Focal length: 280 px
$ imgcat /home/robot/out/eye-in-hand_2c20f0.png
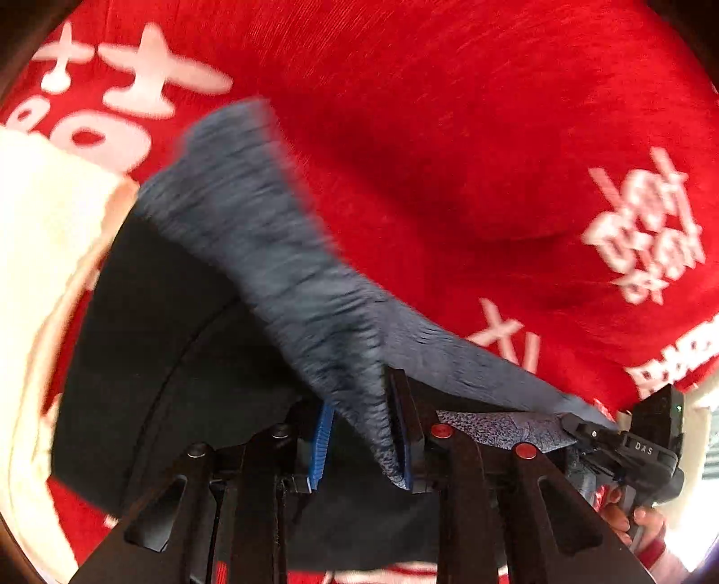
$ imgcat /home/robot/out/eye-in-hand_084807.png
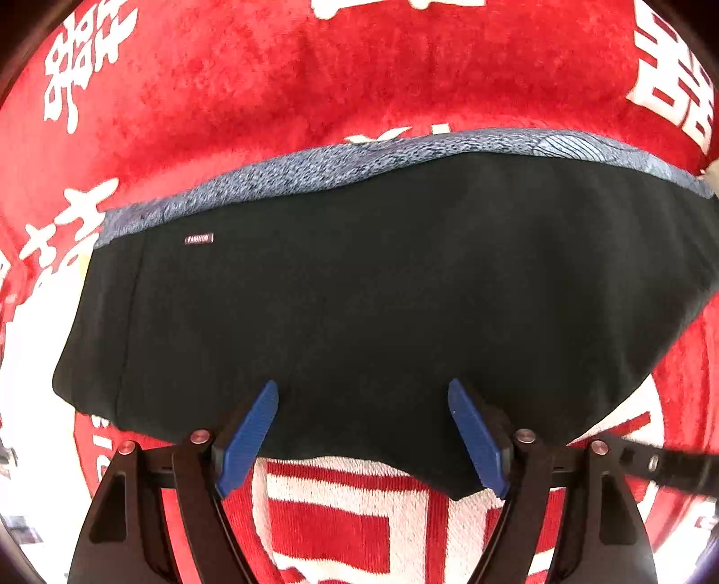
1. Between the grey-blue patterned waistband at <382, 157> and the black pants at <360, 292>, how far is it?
Around 3.7in
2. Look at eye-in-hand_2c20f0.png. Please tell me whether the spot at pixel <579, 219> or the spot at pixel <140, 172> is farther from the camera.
The spot at pixel <579, 219>
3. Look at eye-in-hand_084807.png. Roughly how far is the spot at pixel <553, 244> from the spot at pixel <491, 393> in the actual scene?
Around 3.7in
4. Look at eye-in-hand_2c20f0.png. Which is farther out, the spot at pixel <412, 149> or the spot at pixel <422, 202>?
The spot at pixel <422, 202>
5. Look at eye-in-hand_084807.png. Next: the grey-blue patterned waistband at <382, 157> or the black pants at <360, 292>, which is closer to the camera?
The black pants
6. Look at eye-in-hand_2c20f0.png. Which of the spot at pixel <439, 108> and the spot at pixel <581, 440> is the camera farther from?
The spot at pixel <581, 440>
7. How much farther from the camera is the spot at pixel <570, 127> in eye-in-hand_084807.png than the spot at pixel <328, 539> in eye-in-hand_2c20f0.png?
2.1in
